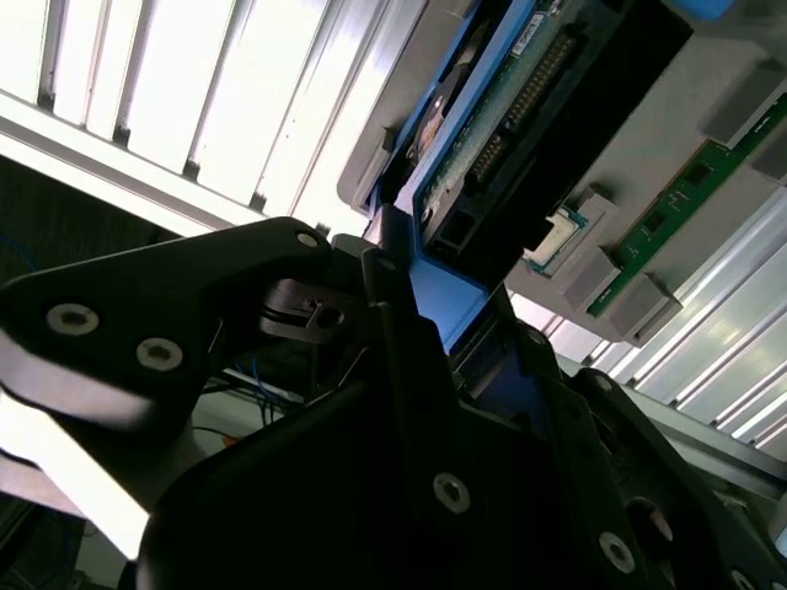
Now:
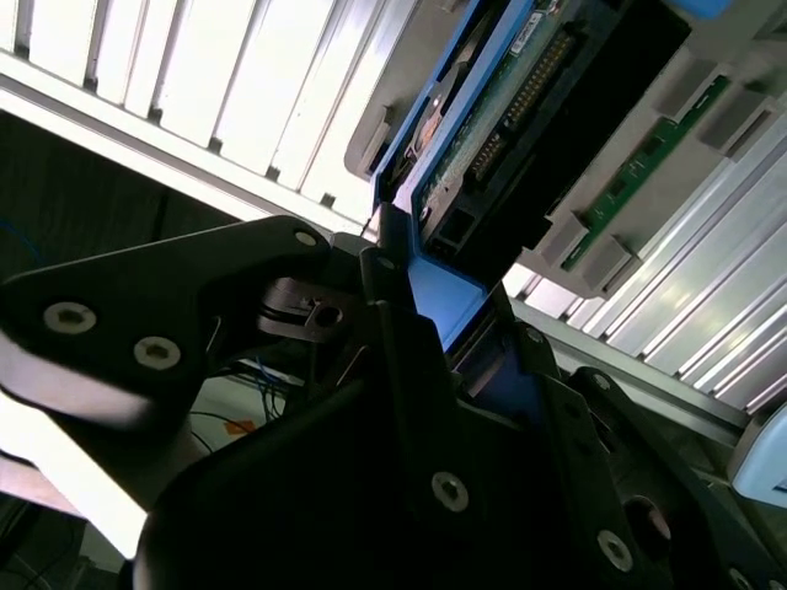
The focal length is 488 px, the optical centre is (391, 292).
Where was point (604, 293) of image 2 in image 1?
[636, 339]
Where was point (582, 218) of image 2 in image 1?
[612, 255]
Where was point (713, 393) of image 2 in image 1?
[754, 443]
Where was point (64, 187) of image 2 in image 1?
[59, 196]
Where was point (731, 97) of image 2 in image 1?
out of view
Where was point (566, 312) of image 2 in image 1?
[590, 356]
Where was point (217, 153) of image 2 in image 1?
[193, 179]
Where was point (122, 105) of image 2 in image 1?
[83, 125]
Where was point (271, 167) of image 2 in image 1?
[255, 195]
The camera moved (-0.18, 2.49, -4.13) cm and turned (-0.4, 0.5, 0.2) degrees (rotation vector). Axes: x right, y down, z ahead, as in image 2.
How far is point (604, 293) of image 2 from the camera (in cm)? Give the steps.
Same point in image 1: (636, 339)
Lens distortion: small
Without the rotation = (636, 339) rotated by (0.4, -0.5, -0.2) degrees = (631, 335)
Disparity in y = 335 - 293 = 42 px
Pixels from centre = 335 - 292 = 43 px
Depth = (focal length * move down - pixels from centre * move ahead) / disparity = (488 * 2.49 - 43 * (-4.13)) / 42 = (1215.12 - (-177.59)) / 42 = 1392.71 / 42 = 33.2 cm
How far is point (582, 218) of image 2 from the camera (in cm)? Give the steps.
Same point in image 1: (612, 255)
Lens distortion: small
Without the rotation = (612, 255) rotated by (0.4, -0.5, -0.2) degrees = (607, 251)
Disparity in y = 251 - 218 = 33 px
Pixels from centre = 251 - 292 = -41 px
Depth = (focal length * move down - pixels from centre * move ahead) / disparity = (488 * 2.49 - (-41) * (-4.13)) / 33 = (1215.12 - 169.33) / 33 = 1045.79 / 33 = 31.7 cm
